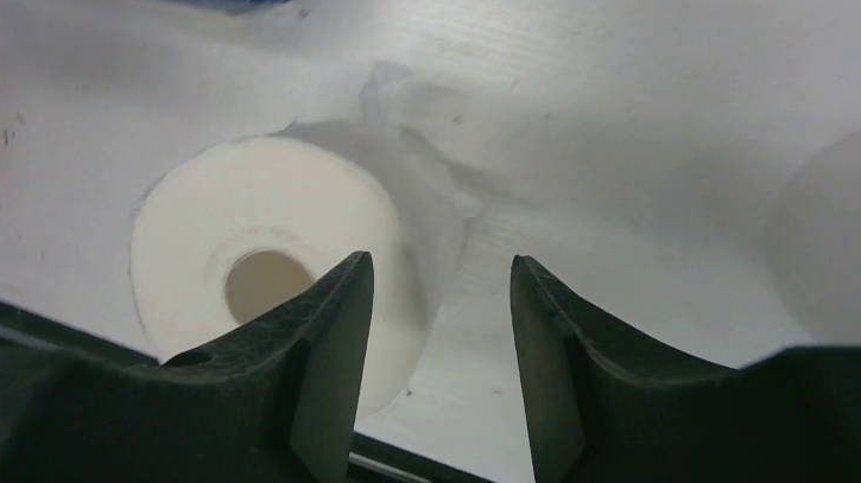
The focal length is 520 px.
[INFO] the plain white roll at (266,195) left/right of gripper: left
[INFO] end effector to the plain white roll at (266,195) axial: 2.9 centimeters
